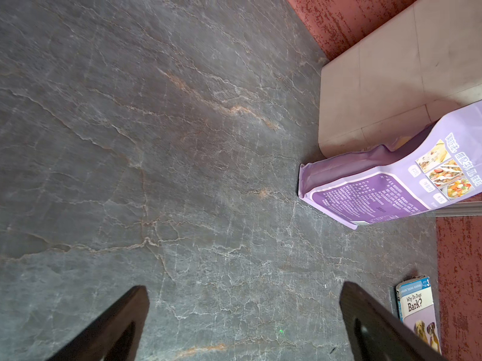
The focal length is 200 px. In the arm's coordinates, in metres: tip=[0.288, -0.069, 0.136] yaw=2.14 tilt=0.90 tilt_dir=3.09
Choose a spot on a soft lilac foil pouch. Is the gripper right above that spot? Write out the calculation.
Soft lilac foil pouch: pixel (474, 152)
Going straight down, the gripper lands at: (167, 260)
Gap right in the image ≈ 0.260 m
Gap up in the image ≈ 0.101 m
Image right, in the arm's axes = (cos(yaw), sin(yaw)) = (cos(2.14), sin(2.14)) = (-0.539, 0.842)
Image up, in the arm's axes = (-sin(yaw), cos(yaw)) = (-0.842, -0.539)
Move = gap right * image right + gap up * image up = 0.260 * (-0.539, 0.842) + 0.101 * (-0.842, -0.539) = (-0.225, 0.164) m
Goal = tip + move = (0.288, -0.069) + (-0.225, 0.164) = (0.063, 0.095) m
Length of the move = sqrt((-0.225)^2 + 0.164^2) = 0.278 m
Lined up (within 0.02 m)? 0.278 >= 0.02, so no
